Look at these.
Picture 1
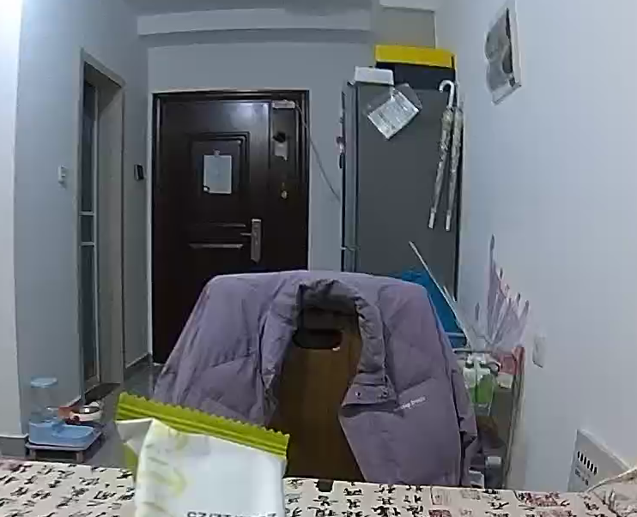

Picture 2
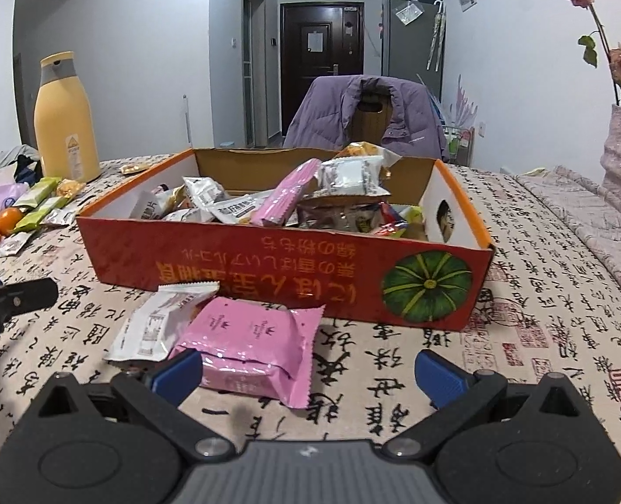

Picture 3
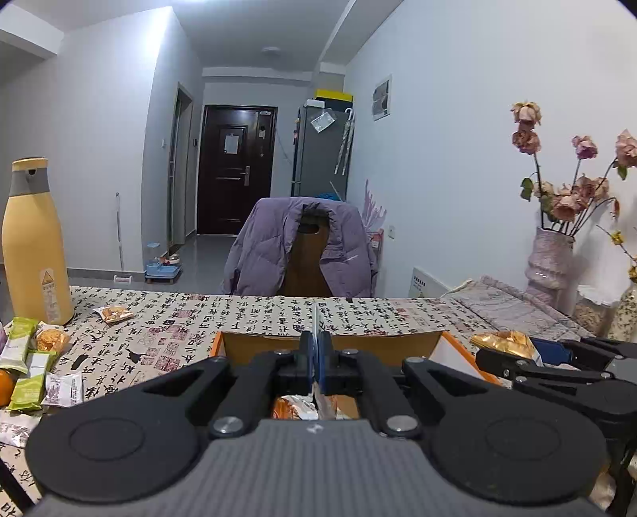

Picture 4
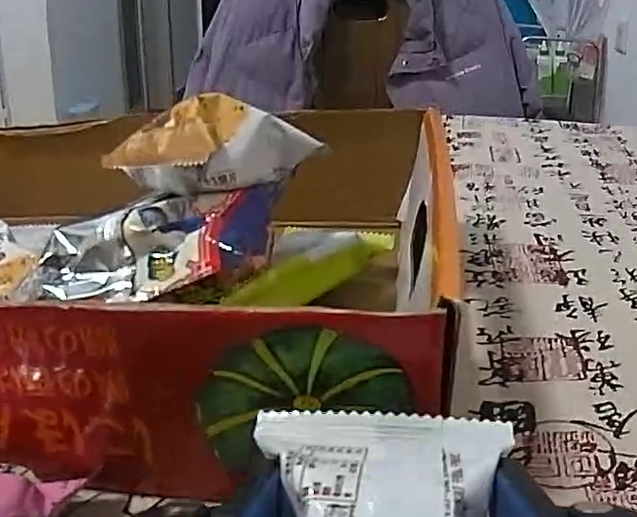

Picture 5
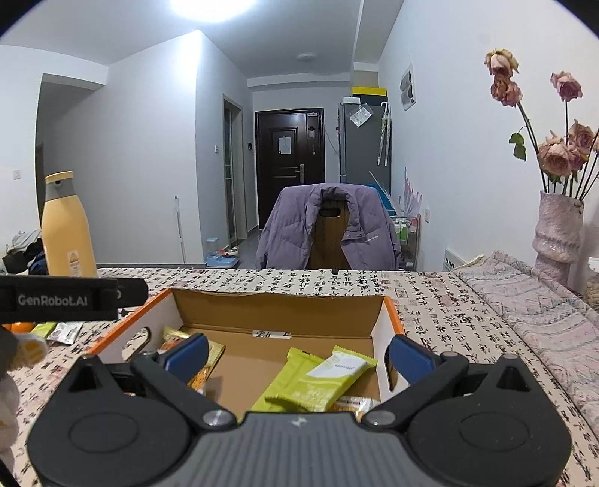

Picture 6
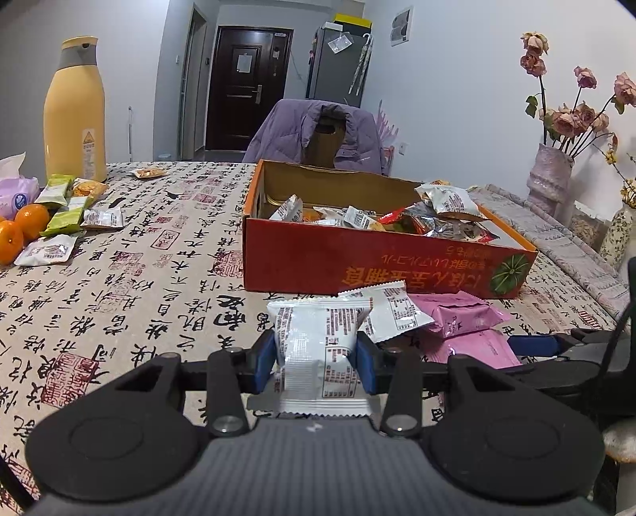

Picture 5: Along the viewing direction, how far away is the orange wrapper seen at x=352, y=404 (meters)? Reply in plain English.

It's 0.26 meters away.

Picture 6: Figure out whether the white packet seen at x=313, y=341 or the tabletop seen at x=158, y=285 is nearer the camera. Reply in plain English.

The white packet.

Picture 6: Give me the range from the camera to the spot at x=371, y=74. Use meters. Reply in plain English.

That's 2.47 meters.

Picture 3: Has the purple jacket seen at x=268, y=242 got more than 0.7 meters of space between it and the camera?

Yes

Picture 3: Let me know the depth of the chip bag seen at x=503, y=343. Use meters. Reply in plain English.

Close to 0.19 meters.

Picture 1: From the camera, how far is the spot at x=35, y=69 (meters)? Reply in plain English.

It's 2.76 meters away.

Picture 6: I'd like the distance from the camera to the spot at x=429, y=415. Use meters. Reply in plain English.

Somewhere near 0.17 meters.

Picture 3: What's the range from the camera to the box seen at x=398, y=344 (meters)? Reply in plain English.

Close to 0.41 meters.

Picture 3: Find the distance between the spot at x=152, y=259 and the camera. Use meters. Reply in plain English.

That's 2.66 meters.

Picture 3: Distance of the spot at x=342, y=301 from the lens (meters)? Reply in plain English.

It's 0.67 meters away.

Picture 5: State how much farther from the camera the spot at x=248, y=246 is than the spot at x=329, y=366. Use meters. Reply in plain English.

About 3.46 meters.

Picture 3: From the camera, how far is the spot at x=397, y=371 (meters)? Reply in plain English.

I'd estimate 0.09 meters.

